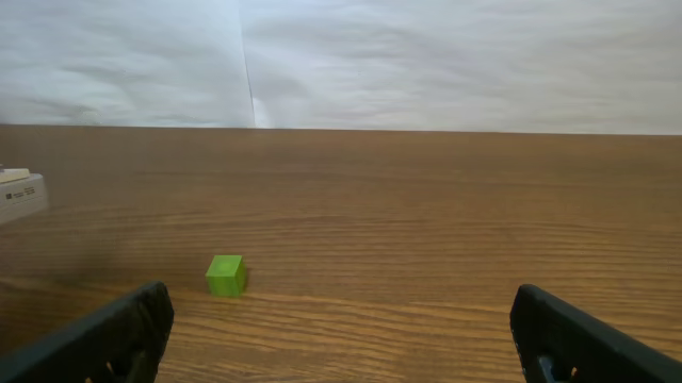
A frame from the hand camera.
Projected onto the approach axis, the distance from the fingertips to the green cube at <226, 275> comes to 6 in.
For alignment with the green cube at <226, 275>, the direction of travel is left.
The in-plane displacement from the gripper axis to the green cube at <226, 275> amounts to 4 in to the left and 5 in down.
